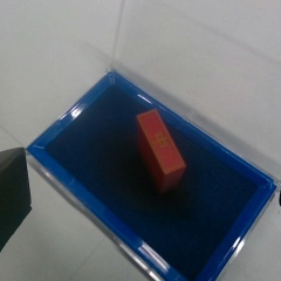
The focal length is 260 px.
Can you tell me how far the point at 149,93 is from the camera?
0.180 m

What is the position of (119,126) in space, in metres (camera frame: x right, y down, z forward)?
(-0.014, -0.010, 0.168)

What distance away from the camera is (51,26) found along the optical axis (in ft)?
0.752

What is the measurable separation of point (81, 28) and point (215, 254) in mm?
207

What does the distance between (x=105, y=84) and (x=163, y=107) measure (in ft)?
0.146

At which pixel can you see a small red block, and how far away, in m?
(159, 150), 0.114 m

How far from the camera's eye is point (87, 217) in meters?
0.159

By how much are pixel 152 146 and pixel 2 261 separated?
117 millimetres

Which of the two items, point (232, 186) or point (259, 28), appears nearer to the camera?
point (232, 186)

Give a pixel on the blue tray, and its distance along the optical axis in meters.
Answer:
[76,115], 0.171 meters

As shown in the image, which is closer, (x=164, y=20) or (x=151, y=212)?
(x=151, y=212)

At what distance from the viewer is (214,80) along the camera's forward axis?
7.87 inches

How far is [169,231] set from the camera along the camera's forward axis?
140 mm

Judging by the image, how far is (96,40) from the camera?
0.221 meters

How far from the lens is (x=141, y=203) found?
5.78 inches

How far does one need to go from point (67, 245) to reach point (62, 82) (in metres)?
0.122

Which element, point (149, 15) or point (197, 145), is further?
point (149, 15)

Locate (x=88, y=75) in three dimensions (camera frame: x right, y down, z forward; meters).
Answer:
(-0.042, -0.053, 0.205)

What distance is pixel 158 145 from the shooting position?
4.53 inches
